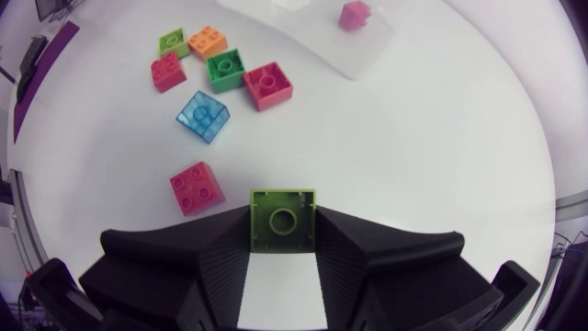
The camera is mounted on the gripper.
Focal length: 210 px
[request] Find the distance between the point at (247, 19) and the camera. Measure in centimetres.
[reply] 21.5 cm from the camera.
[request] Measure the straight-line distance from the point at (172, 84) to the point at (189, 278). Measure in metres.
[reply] 0.197 m or so.
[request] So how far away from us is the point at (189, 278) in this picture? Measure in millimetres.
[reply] That's 36 mm.
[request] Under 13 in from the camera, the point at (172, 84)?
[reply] Yep.
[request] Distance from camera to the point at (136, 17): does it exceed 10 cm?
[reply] Yep.
